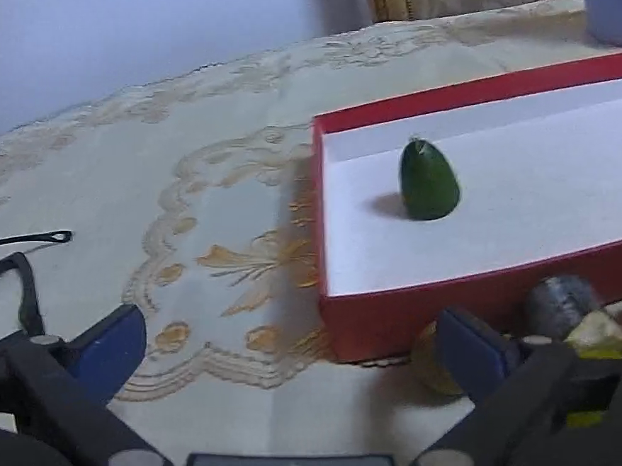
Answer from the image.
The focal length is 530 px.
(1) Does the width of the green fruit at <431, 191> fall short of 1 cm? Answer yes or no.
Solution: no
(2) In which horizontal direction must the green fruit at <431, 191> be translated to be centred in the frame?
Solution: left
